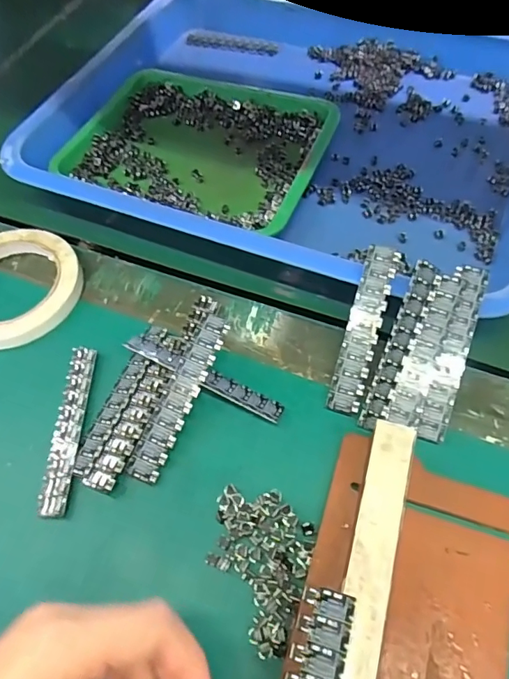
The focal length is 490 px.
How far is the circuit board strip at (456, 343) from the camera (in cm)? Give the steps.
Opposite edges: (472, 267), (430, 442)
Actual size ~ 10.9 cm
Size in the image = sqrt((472 - 430)**2 + (442 - 267)**2) = 180 px
Depth = focal length * actual size / size in the image = 490 * 10.9 / 180 = 29.7 cm
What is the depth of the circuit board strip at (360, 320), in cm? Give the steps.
Opposite edges: (389, 248), (338, 412)
Actual size ~ 10.9 cm
Size in the image = sqrt((389 - 338)**2 + (412 - 248)**2) = 172 px
Depth = focal length * actual size / size in the image = 490 * 10.9 / 172 = 31.1 cm
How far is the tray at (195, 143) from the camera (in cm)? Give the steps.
Opposite edges: (49, 169), (339, 112)
Actual size ~ 26.3 cm
Size in the image = sqrt((339 - 49)**2 + (169 - 112)**2) = 296 px
Depth = focal length * actual size / size in the image = 490 * 26.3 / 296 = 43.5 cm
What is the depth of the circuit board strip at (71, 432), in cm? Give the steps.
Opposite edges: (84, 347), (49, 519)
Actual size ~ 11.1 cm
Size in the image = sqrt((84 - 49)**2 + (519 - 347)**2) = 176 px
Depth = focal length * actual size / size in the image = 490 * 11.1 / 176 = 30.9 cm
